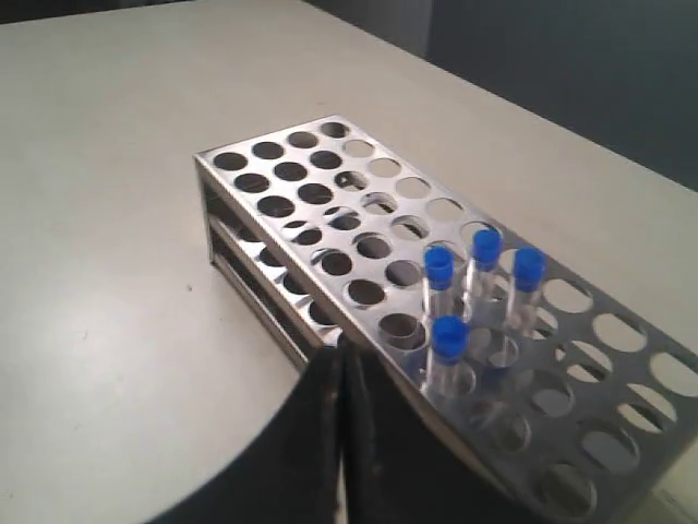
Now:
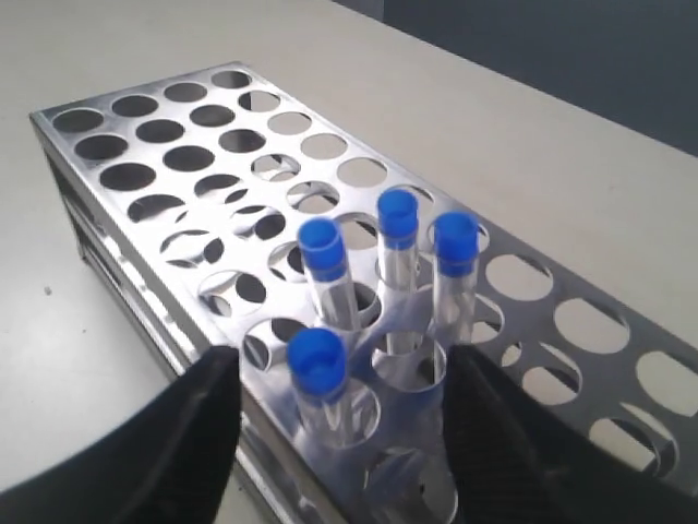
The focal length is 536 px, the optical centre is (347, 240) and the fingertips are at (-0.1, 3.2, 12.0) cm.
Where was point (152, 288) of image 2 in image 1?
[305, 289]
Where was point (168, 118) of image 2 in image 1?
[294, 161]
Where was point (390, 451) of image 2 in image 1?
[484, 403]
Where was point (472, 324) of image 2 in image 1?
[531, 328]
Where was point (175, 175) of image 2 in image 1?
[308, 206]
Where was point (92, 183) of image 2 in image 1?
[252, 211]
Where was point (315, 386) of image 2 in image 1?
[447, 352]
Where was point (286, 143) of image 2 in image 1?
[384, 184]
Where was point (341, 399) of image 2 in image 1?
[458, 363]
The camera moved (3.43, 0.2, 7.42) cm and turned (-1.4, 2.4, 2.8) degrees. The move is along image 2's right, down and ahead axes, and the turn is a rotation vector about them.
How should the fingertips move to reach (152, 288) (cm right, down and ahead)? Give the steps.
In image 1: (305, 289)
Lens distortion: small
With the camera's turn undone = (305, 289) rotated by (1.4, -2.4, -2.8) degrees = (285, 279)
Parallax in x = 285 - 152 = 133 px
Pixels from centre = 285 - 347 = -62 px
Depth = (focal length × move right - pixels from centre × move ahead) / parallax = (536 × 3.43 - (-62) × 7.42) / 133 = (1838.48 - (-460.04)) / 133 = 2298.52 / 133 = 17.3 cm
Right of the camera = (x - centre x) × depth / focal length = (152 - 347) × 17.3 / 536 = -6.3 cm
Down from the camera = (y - centre y) × depth / focal length = (288 - 240) × 17.3 / 536 = 1.5 cm
Offset = (right, down, depth) - fingertips = (-6.3, 1.5, 17.3) - (-0.1, 3.2, 12.0) = (-6.2, -1.7, 5.3) cm
Is that point where the fingertips would close? no
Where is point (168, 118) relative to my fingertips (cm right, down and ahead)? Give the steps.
In image 1: (294, 161)
Lens distortion: small
With the camera's turn undone = (294, 161) rotated by (1.4, -2.4, -2.8) degrees = (267, 150)
Parallax in x = 267 - 168 = 99 px
Pixels from centre = 267 - 347 = -80 px
Depth = (focal length × move right - pixels from centre × move ahead) / parallax = (536 × 3.43 - (-80) × 7.42) / 99 = (1838.48 - (-593.6)) / 99 = 2432.08 / 99 = 24.6 cm
Right of the camera = (x - centre x) × depth / focal length = (168 - 347) × 24.6 / 536 = -8.2 cm
Down from the camera = (y - centre y) × depth / focal length = (118 - 240) × 24.6 / 536 = -5.6 cm
Offset = (right, down, depth) - fingertips = (-8.2, -5.6, 24.6) - (-0.1, 3.2, 12.0) = (-8.1, -8.8, 12.6) cm
Is that point where the fingertips would close? no
